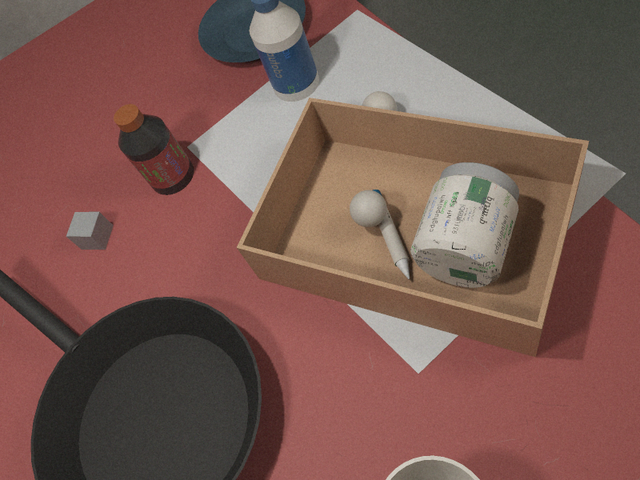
> How far away from the viewer does the bottle at (153, 150) sit, in cm?
Approximately 71.4 cm
> So how far away from us is the ball at (368, 208) in this picture, in cm?
Approximately 64.4 cm
> From the camera's point of view, which is nearer: the jar at (467, 225) or the cube at (90, 230)?
The jar
> Say the depth of the spot at (474, 468). Use cm.
Approximately 55.1 cm
> How far would I have to move to get from the jar at (467, 225) to the cube at (90, 230) in a straight line, in cm?
Approximately 44.4 cm
> What distance separates the spot at (6, 410) from the camera, in cm?
Approximately 68.9 cm
> Which is further into the scene, the spot at (86, 373) or the spot at (213, 120)?
The spot at (213, 120)
